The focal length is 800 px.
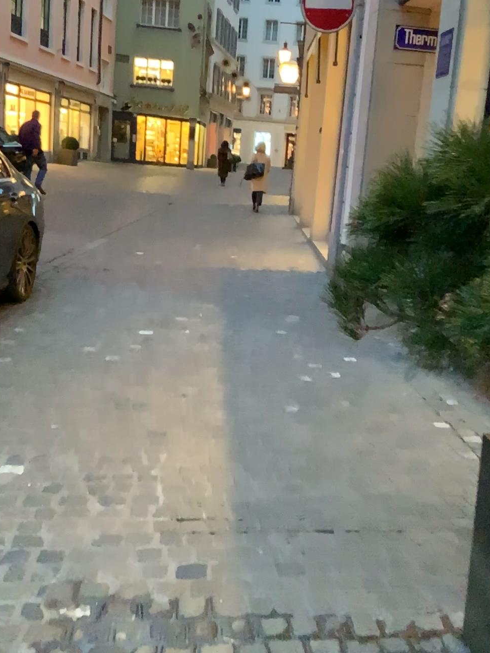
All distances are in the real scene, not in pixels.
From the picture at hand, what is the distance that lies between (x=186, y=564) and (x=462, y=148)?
5.09ft

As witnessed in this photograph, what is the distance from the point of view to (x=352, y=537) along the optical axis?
2761 millimetres

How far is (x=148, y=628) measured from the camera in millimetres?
2206

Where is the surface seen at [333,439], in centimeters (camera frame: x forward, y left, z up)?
(372, -41, -53)

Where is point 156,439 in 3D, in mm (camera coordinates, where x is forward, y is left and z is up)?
(3623, 396, -505)

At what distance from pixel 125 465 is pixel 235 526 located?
0.68m

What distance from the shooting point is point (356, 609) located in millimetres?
2327

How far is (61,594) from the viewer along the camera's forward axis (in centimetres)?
235

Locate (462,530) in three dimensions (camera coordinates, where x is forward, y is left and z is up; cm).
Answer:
(281, -77, -72)

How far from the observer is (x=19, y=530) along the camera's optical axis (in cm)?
273

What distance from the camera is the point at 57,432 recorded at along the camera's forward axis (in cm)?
367

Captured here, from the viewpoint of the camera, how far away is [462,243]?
164 cm

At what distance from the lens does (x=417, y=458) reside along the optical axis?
3.50 metres

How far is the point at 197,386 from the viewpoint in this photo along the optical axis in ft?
14.6
